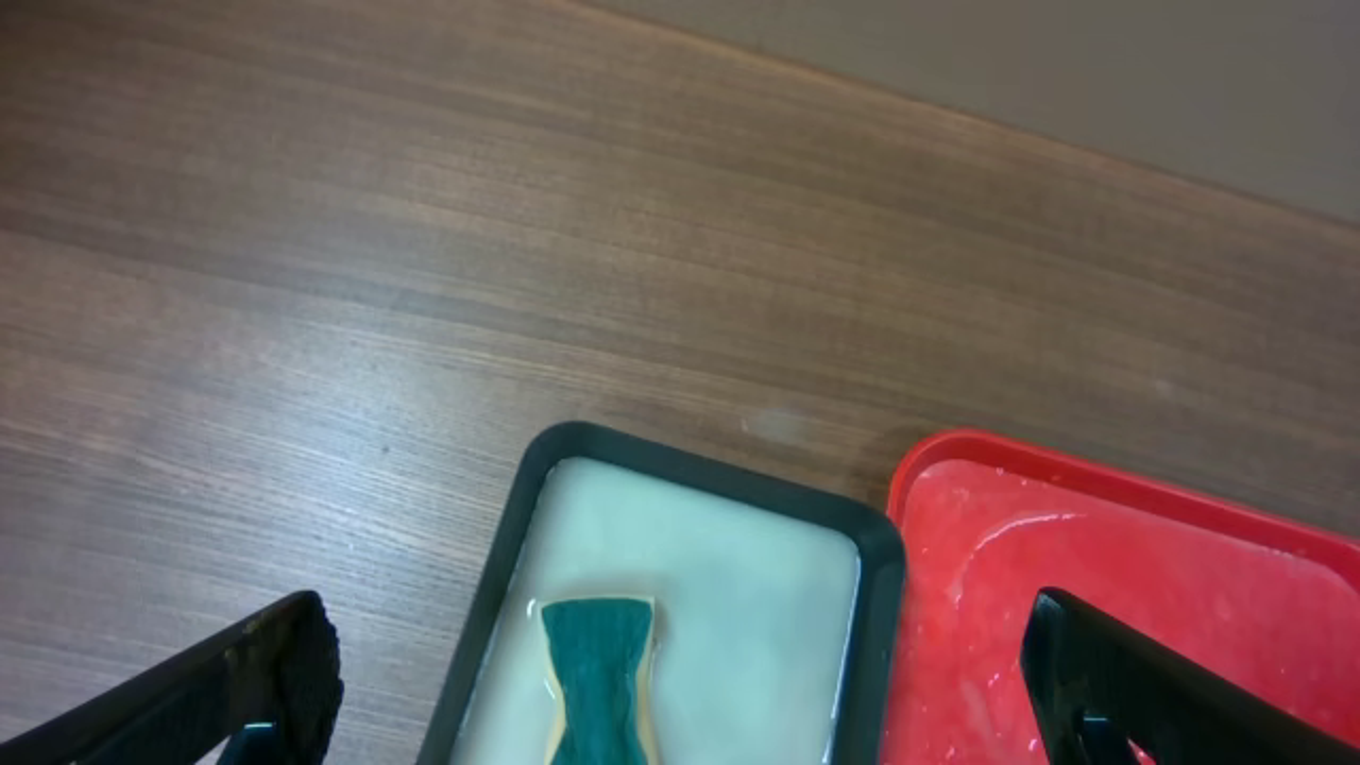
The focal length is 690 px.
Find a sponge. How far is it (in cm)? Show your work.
Position in the image: (598, 627)
Edge pixels: (551, 683), (646, 680)
Size in pixels = sqrt((646 - 551)^2 + (683 - 680)^2) = 95 px
Physical size ≈ 4.3 cm
Depth = focal length * physical size / size in pixels = 690 * 4.3 / 95 = 31.2 cm
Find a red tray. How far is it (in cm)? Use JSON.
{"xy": [1023, 519], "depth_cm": 37.6}
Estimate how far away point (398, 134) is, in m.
0.42
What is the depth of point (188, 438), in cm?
34.6
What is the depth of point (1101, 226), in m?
0.46
